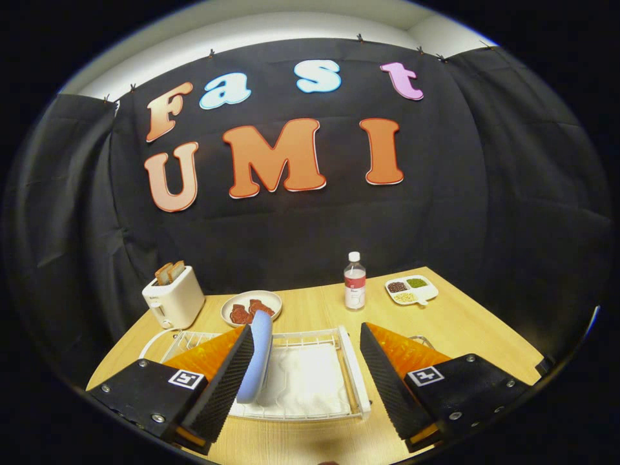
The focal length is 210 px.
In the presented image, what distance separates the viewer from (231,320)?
1.752 ft

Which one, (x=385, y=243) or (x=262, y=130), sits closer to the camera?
(x=262, y=130)

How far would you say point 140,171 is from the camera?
25.65 inches

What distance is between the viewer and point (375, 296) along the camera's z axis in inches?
24.21

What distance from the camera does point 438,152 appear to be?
69.2 cm

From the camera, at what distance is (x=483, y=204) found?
2.330 feet

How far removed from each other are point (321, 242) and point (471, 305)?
22.49 inches

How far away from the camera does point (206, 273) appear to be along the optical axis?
78.8 cm

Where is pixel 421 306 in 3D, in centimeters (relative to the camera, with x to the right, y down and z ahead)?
(32.1, 23.9, 51.1)

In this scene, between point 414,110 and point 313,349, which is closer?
point 313,349

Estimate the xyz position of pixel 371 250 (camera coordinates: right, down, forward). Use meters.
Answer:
(0.238, 0.080, 0.789)

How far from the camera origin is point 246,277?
2.607 feet

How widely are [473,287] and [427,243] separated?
39.5 centimetres

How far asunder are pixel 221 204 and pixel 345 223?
1.505 ft

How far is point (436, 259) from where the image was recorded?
0.804m

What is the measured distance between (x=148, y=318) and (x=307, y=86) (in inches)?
44.39

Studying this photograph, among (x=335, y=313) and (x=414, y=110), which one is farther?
(x=414, y=110)
